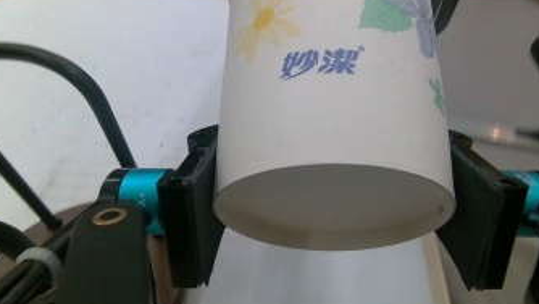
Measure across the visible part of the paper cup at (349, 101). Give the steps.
True span ≈ 5.2 cm
Endpoints: (223, 101), (442, 101)
Span in the image = 442 − 223 = 219 px
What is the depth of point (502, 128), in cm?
131.5
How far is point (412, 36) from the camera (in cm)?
7.9
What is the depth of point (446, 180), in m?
0.075
